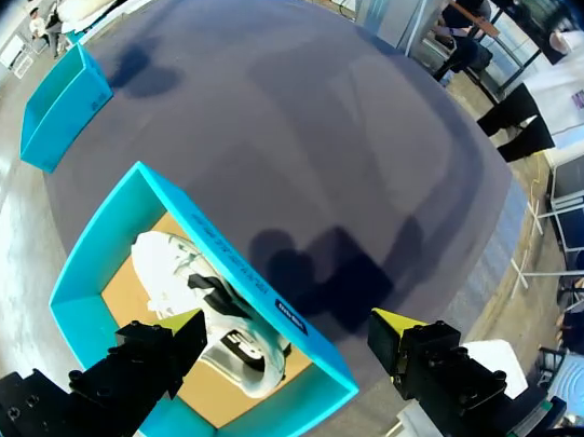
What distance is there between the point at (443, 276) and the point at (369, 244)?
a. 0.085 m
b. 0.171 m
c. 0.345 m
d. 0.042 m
b

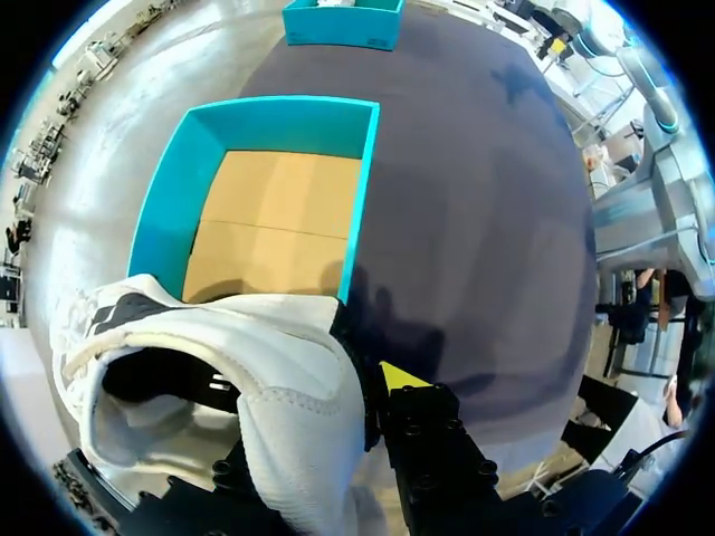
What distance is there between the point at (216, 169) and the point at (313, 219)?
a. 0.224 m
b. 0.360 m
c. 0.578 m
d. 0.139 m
a

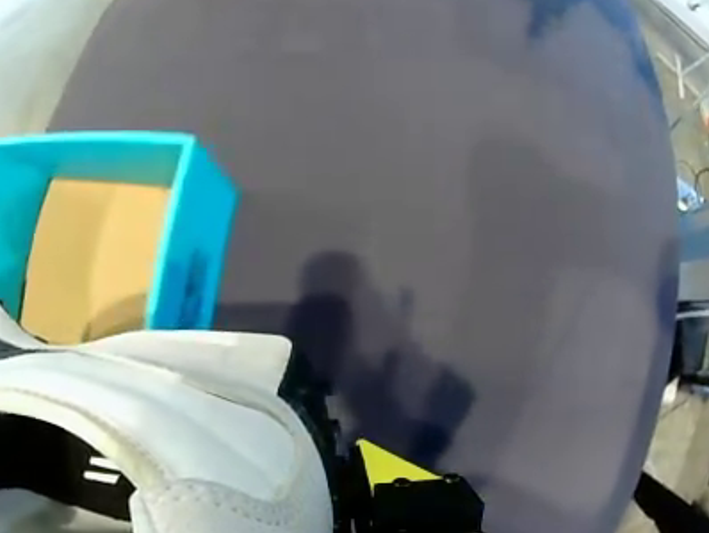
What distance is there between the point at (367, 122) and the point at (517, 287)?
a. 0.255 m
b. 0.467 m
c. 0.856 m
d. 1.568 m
a

